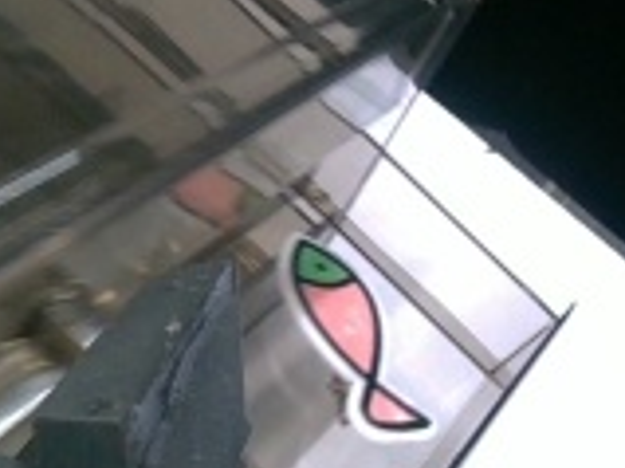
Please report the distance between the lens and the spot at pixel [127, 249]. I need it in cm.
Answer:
about 10.5 cm
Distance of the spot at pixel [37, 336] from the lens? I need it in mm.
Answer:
about 98 mm
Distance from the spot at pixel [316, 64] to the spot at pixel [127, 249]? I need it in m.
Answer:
about 0.049 m
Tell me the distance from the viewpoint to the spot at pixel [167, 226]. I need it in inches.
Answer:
about 4.8 in
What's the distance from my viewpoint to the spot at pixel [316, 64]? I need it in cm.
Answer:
about 13.7 cm
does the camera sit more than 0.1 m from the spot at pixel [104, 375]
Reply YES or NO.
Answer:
NO
